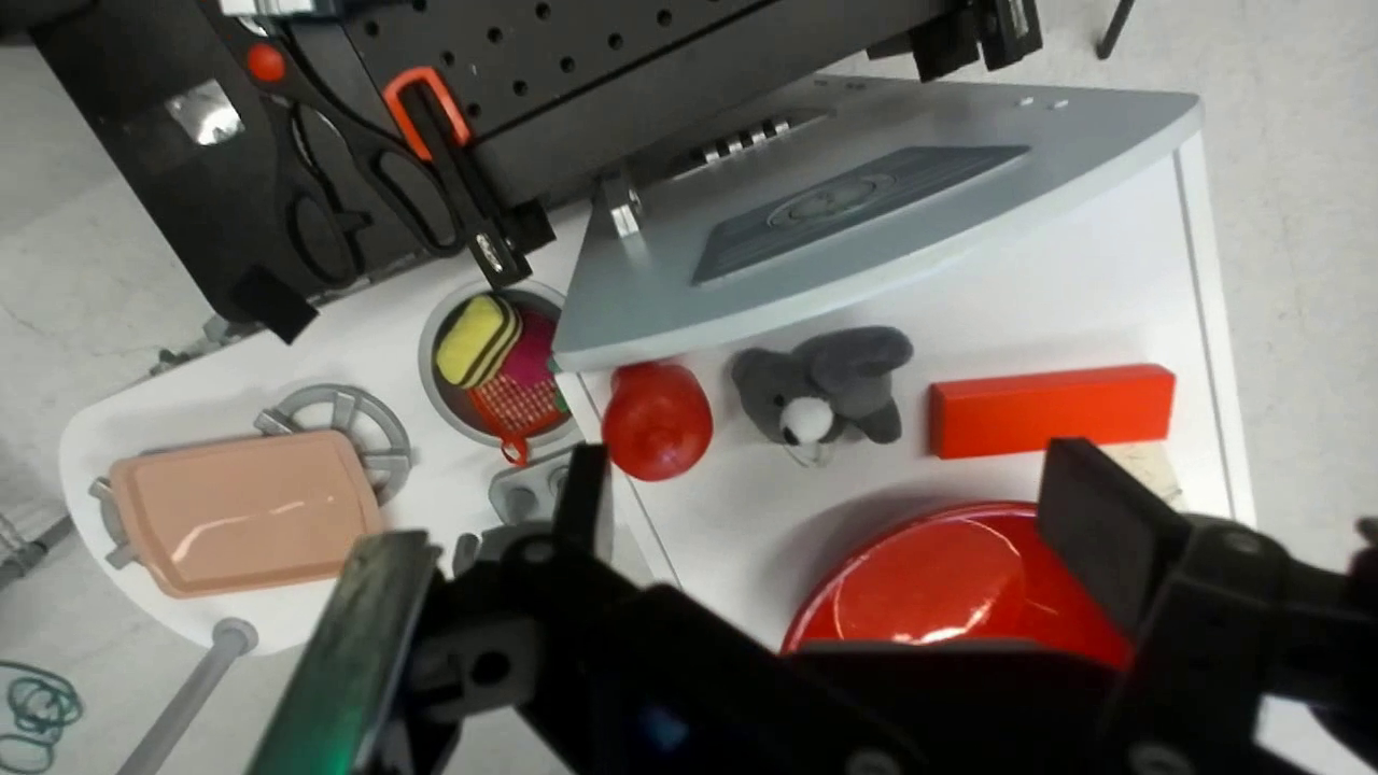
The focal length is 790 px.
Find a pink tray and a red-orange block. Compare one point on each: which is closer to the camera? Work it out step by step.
Pink tray: at (245, 511), depth ~ 73.1 cm
Red-orange block: at (1050, 411), depth ~ 31.2 cm
Comparison: 31.2 < 73.1
Closer: red-orange block
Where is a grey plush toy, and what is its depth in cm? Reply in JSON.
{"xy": [825, 388], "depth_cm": 27.9}
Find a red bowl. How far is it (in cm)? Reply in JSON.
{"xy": [926, 571], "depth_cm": 35.0}
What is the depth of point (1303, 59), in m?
1.051
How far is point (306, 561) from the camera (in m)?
0.749
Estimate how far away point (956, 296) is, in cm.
30.8
